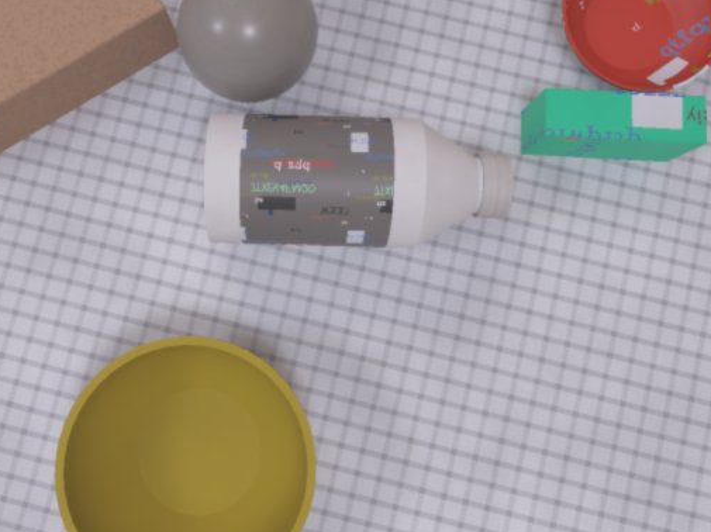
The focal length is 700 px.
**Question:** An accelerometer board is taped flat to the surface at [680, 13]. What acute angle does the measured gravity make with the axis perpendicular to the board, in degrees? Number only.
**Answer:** 32

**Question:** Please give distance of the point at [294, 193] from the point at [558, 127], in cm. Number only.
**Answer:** 12.8

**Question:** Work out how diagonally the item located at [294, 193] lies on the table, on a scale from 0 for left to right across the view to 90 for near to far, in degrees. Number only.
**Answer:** 1

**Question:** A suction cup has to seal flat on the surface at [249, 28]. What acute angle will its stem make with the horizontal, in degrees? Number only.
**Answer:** 67

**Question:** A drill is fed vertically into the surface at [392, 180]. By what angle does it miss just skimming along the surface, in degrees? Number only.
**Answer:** 80

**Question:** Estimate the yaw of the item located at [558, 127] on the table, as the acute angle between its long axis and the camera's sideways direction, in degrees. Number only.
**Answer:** 3

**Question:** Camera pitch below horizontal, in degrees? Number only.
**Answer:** 84

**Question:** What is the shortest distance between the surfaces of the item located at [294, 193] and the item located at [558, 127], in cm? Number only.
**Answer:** 1.9

